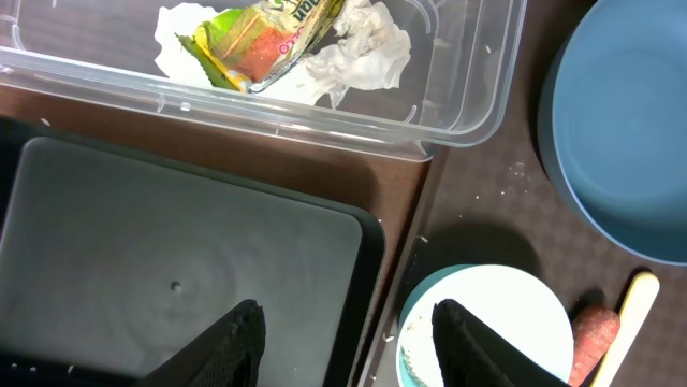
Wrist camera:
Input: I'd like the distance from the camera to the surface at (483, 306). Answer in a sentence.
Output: The camera is 25.9 cm from the surface at (483, 306).
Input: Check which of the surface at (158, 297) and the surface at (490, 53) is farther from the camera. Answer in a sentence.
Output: The surface at (158, 297) lies farther out.
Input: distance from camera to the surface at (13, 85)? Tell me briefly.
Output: 24.1 cm from the camera.
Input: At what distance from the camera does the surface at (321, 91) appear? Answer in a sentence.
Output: The surface at (321, 91) sits about 23.2 cm away.
